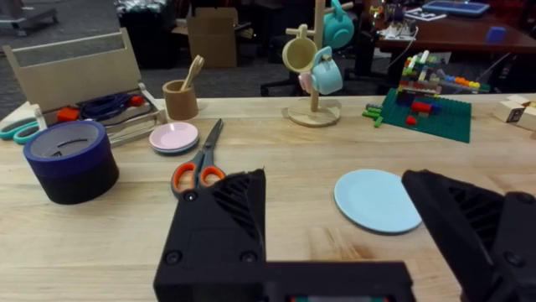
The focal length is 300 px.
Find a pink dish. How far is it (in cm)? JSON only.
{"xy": [173, 135], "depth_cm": 52.6}
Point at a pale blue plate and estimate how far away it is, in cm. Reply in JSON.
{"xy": [373, 200], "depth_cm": 40.6}
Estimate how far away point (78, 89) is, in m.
0.535
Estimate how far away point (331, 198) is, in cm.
41.4
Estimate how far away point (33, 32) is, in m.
3.341
